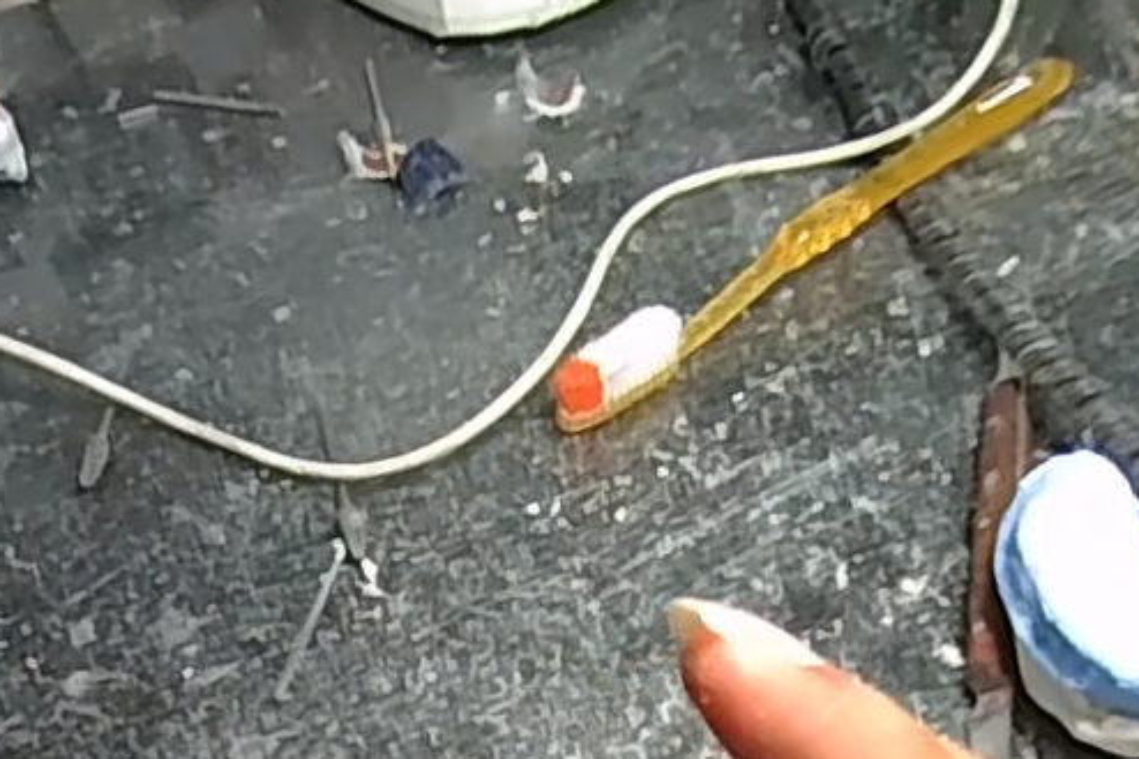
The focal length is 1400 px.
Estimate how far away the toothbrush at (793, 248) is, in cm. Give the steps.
Edge pixels: (555, 408), (1073, 76)
Physical size across the view: about 16.4 cm
Size in the image = sqrt((1073 - 555)^2 + (408 - 76)^2) = 615 px
Depth = focal length * physical size / size in the image = 1400 * 16.4 / 615 = 37.3 cm
